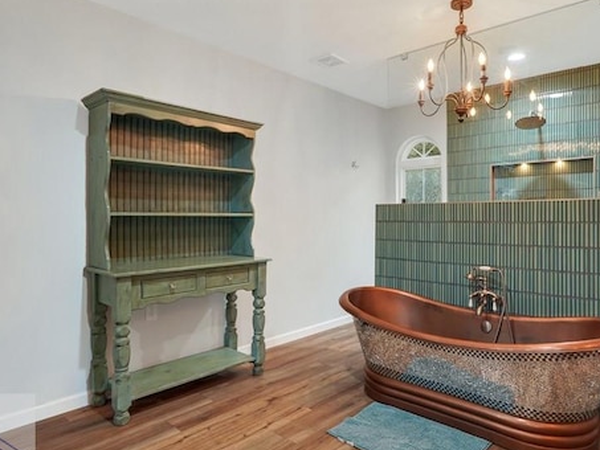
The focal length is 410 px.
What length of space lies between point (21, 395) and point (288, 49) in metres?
3.12

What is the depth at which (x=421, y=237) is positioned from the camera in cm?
338

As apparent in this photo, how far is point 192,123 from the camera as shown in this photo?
9.78ft

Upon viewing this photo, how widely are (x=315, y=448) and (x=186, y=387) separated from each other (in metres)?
1.29

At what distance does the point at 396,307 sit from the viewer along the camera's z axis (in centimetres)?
326

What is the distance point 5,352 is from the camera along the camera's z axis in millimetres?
2563

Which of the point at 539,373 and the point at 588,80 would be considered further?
the point at 588,80

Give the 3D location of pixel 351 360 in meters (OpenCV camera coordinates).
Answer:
(0.47, 1.21, 3.56)

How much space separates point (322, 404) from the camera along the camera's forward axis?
275 cm

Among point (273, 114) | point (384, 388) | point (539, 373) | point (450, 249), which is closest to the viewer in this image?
point (539, 373)

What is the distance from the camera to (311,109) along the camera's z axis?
4.34m

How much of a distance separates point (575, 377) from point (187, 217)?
280 centimetres

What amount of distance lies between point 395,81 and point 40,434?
13.3 ft

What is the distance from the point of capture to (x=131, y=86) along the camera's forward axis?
3.06m

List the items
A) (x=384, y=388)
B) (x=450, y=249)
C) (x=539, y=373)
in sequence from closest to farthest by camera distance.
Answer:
(x=539, y=373), (x=384, y=388), (x=450, y=249)

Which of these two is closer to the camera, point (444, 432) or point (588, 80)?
point (444, 432)

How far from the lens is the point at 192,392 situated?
119 inches

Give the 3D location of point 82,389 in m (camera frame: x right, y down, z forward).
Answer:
(-1.43, 1.10, 2.84)

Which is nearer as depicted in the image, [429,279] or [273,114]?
[429,279]

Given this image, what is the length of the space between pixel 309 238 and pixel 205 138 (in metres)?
1.53

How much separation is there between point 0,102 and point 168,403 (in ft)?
6.97

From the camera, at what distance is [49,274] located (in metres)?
2.72

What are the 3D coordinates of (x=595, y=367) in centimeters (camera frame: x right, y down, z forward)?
(153, 74, 195)
